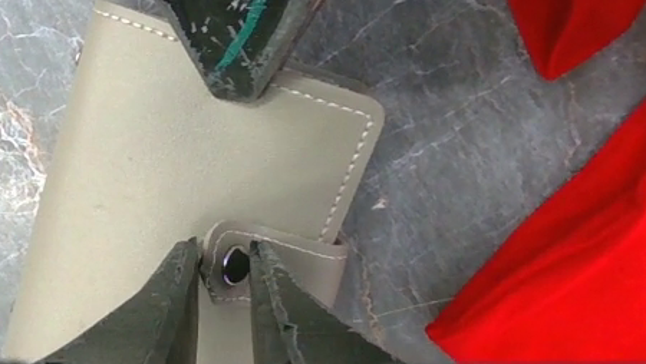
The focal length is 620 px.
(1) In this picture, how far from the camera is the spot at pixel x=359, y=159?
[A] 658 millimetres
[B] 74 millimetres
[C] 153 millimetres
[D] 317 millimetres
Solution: C
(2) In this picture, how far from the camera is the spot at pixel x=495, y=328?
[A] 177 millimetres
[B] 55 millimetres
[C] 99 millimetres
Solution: A
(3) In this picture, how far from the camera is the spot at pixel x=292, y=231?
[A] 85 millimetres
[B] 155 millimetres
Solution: B
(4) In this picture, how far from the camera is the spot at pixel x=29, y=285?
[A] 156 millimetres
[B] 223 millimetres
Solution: A
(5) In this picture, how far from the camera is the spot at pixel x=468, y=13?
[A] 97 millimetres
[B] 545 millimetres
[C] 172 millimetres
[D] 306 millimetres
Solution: C
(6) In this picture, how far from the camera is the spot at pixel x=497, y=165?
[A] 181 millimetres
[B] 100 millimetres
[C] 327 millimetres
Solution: A
